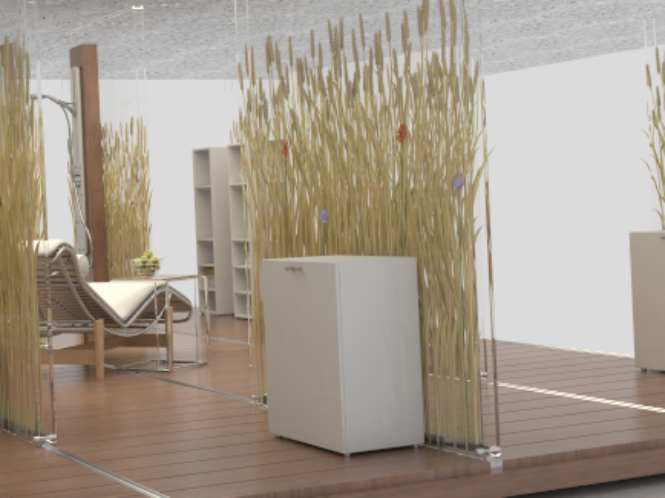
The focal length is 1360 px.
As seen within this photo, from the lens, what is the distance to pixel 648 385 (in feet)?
22.5

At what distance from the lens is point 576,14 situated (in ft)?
47.6

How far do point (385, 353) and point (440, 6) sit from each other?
1306 mm

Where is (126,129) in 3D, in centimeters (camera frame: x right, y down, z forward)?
(-169, -98, 1104)

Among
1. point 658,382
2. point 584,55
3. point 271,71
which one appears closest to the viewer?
point 271,71

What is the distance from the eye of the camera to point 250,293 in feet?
21.3

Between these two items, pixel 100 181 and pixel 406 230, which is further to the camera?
pixel 100 181

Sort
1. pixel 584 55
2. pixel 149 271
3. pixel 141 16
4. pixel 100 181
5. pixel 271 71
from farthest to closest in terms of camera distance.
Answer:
pixel 584 55 → pixel 100 181 → pixel 141 16 → pixel 149 271 → pixel 271 71

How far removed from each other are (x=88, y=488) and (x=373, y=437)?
1123 millimetres

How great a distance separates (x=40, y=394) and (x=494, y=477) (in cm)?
190

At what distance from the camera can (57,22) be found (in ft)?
41.9

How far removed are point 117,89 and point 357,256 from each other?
610 cm

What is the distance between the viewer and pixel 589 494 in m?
5.20

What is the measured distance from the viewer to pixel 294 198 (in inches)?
239

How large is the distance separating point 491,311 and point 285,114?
1.57 m

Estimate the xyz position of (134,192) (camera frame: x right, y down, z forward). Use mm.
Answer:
(-1612, -460, 10967)

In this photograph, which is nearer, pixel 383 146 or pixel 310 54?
pixel 383 146

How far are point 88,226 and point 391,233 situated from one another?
655cm

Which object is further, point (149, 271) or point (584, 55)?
point (584, 55)

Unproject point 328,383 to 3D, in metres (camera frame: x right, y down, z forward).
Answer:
(-0.02, 0.51, 5.18)

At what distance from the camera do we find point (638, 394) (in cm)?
655

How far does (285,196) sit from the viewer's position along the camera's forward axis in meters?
6.15

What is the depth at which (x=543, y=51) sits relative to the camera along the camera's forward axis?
1806 cm
